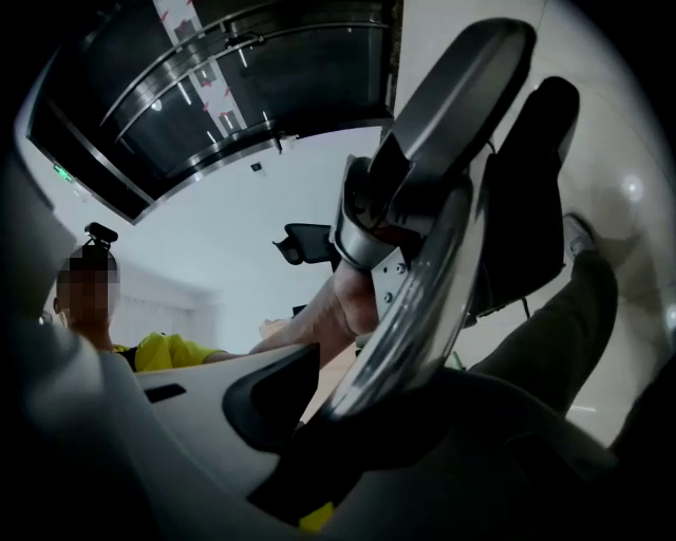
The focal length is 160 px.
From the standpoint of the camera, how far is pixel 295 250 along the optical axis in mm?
1188

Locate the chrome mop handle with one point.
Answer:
[416,302]
